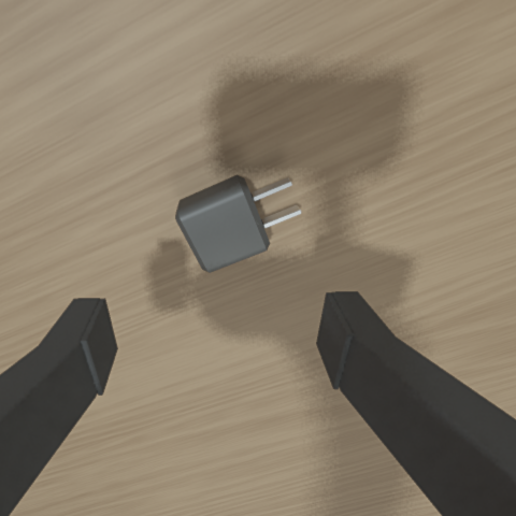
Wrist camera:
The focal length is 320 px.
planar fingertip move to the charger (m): right by 0.005, then up by 0.012
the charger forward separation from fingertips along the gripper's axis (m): 0.044
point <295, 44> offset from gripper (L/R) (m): right by 0.029
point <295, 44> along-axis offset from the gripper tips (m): 0.065
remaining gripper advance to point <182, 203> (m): 0.052
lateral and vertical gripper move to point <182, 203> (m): left by 0.013, then up by 0.016
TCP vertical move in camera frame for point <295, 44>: up
